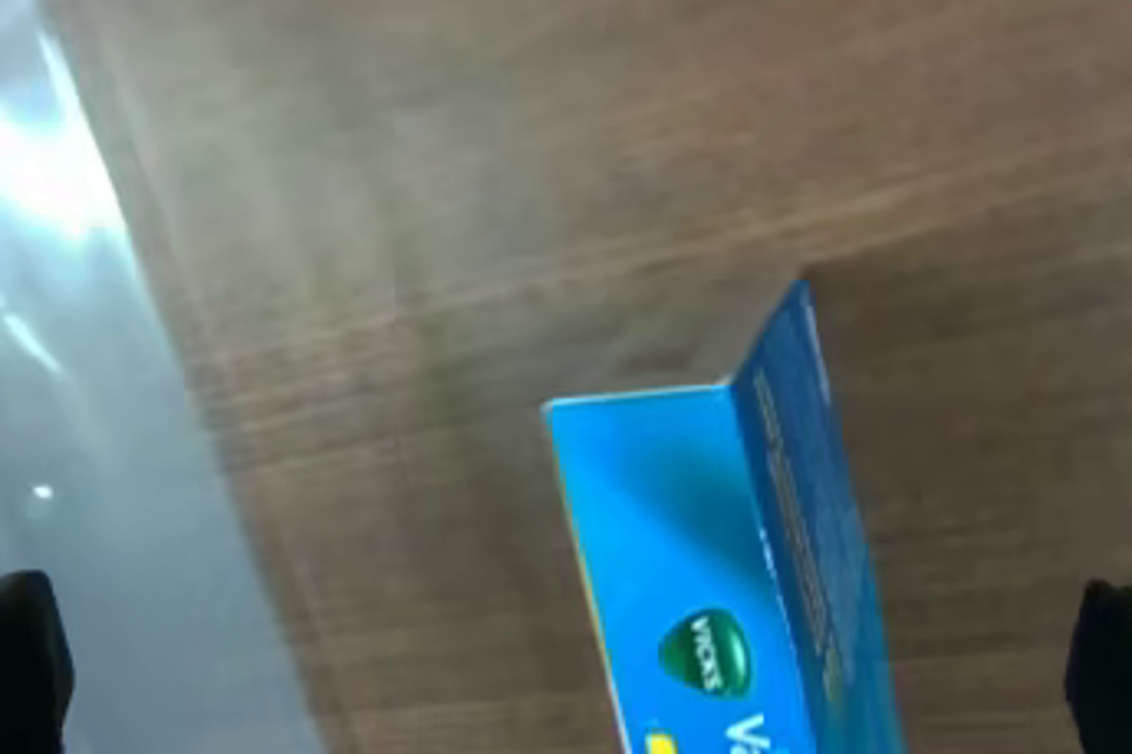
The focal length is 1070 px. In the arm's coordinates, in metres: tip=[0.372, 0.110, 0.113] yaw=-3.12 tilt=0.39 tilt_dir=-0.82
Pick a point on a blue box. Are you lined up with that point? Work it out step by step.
Blue box: at (695, 452)
Spot straight below the gripper: (683, 472)
Error right in the picture ≈ 0.001 m
Error up in the picture ≈ 0.002 m
Picture right, in the arm's axes = (cos(yaw), sin(yaw)) = (cos(-3.12), sin(-3.12)) = (-1.000, -0.022)
Picture up, in the arm's axes = (-sin(yaw), cos(yaw)) = (0.022, -1.000)
Move = error right * picture right + error up * picture up = 0.001 * (-1.000, -0.022) + 0.002 * (0.022, -1.000) = (-0.001, -0.002) m
Target = tip + move = (0.372, 0.110) + (-0.001, -0.002) = (0.371, 0.108) m
Distance to move = sqrt((-0.001)^2 + (-0.002)^2) = 0.002 m
Lined up (within 0.02 m)? 0.002 < 0.02, so yes
